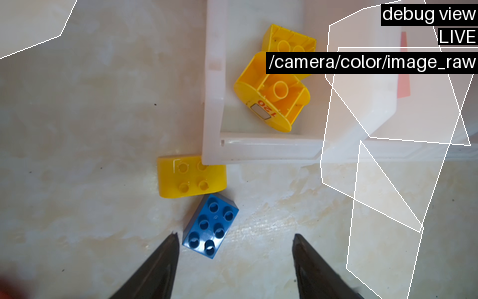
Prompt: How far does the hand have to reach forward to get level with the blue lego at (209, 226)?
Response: About 43 millimeters

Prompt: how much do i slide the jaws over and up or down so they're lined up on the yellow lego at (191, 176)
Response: 37 millimeters left / 2 millimeters up

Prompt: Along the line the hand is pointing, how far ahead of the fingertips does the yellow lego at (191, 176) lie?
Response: About 57 millimeters

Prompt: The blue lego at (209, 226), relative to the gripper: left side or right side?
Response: Left

